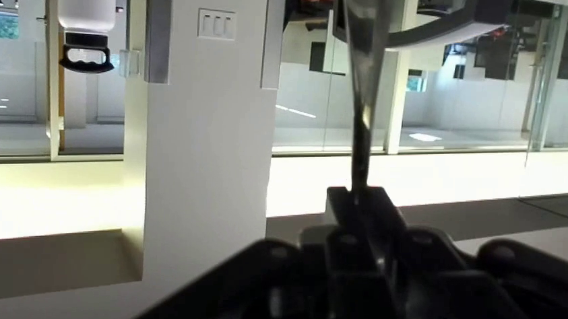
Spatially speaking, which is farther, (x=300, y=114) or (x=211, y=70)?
(x=300, y=114)

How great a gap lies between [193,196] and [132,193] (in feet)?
0.990

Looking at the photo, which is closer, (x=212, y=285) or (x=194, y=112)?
(x=212, y=285)

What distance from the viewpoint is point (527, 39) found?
4.748m

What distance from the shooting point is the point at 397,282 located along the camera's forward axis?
0.131 meters

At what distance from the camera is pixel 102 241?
215.1cm

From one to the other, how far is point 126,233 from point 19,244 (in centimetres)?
43.1

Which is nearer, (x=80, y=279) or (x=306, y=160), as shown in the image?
(x=80, y=279)

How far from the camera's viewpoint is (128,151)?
215.1 centimetres

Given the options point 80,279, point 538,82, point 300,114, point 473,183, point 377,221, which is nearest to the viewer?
point 377,221

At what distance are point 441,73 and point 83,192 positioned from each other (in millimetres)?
3647

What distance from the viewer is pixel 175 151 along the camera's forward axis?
75.31 inches

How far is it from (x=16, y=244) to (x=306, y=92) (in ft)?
9.240

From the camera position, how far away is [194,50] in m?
1.852

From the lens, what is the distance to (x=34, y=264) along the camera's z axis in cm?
188.3

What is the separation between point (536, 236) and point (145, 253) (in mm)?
2214

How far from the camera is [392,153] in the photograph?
452.1cm

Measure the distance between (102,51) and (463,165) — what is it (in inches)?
150.07

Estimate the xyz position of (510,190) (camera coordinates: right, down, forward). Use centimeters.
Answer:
(169.5, 23.6, 378.4)

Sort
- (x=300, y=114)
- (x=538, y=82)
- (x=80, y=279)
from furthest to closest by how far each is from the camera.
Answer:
(x=538, y=82) > (x=300, y=114) > (x=80, y=279)

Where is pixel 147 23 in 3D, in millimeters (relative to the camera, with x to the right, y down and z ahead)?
(-490, -491, 1764)

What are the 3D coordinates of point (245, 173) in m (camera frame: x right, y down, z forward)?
(-0.162, 0.061, 2.075)

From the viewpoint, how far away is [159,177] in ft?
6.241
